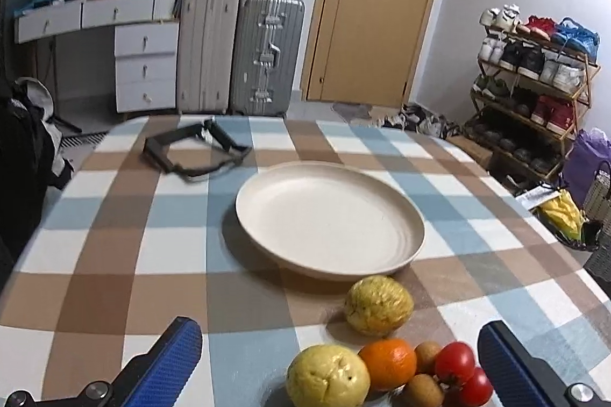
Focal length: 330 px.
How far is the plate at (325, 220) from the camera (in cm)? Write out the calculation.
Physical size ~ 22.5 cm
Edges: (239, 191), (418, 251)
Size in the image = sqrt((418 - 239)**2 + (251 - 191)**2) = 189 px
Distance from the camera = focal length * physical size / size in the image = 330 * 22.5 / 189 = 39.3 cm
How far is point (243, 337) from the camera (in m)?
0.257
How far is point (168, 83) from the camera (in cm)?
167.3
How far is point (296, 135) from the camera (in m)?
0.638
